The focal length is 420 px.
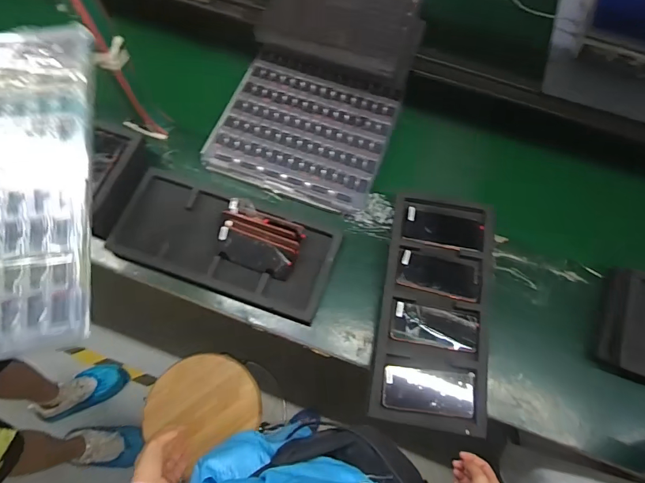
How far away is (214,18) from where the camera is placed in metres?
1.283

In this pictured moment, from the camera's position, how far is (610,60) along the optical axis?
3.692 feet

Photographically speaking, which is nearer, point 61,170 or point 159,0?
point 61,170

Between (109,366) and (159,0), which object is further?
(109,366)

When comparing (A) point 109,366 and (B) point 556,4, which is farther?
(A) point 109,366

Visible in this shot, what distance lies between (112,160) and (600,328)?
3.731 feet

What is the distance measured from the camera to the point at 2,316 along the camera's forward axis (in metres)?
0.478

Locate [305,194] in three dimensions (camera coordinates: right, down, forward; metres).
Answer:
(-0.040, -0.109, 0.991)

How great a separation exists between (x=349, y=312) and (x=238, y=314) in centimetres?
24.7

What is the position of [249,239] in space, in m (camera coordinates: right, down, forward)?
(-0.160, -0.005, 0.927)

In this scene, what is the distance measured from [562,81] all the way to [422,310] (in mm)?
852

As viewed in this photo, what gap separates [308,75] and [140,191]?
1.719 feet

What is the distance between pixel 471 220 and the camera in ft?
3.062

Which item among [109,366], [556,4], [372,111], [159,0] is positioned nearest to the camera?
[372,111]

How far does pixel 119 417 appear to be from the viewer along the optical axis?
1.614m

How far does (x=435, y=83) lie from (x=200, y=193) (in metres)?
0.733

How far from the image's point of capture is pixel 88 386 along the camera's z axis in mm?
1551

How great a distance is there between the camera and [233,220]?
923 millimetres

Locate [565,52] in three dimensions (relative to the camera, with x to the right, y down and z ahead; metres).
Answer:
(0.685, -0.535, 1.175)

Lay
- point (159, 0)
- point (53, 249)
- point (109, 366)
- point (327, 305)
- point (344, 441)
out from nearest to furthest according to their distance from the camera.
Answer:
point (53, 249)
point (344, 441)
point (327, 305)
point (159, 0)
point (109, 366)

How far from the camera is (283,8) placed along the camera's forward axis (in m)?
1.164

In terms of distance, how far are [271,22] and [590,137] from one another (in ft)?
3.438

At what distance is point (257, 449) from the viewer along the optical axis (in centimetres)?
64.9
